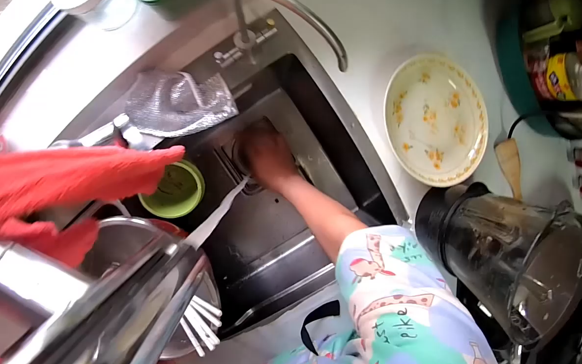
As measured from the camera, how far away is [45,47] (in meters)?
0.328

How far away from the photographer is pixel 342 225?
0.393 meters

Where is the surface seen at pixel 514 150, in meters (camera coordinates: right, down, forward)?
(0.436, -0.076, 0.466)

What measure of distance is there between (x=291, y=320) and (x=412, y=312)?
321 mm

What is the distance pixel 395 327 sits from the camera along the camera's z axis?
0.210 meters

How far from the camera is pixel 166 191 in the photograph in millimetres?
575

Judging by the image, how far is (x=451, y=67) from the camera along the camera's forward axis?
1.406 feet

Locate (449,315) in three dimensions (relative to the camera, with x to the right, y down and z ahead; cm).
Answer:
(13.0, 9.7, 19.8)

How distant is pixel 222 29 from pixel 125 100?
0.624 feet

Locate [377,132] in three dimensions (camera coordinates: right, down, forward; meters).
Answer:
(0.137, -0.080, 0.459)

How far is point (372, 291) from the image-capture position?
0.889ft

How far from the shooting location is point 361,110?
455 millimetres

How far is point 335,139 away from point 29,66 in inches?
23.83

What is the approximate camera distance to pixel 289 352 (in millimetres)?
468

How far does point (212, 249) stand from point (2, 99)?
1.972 feet

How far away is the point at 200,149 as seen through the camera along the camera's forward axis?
66.3 cm
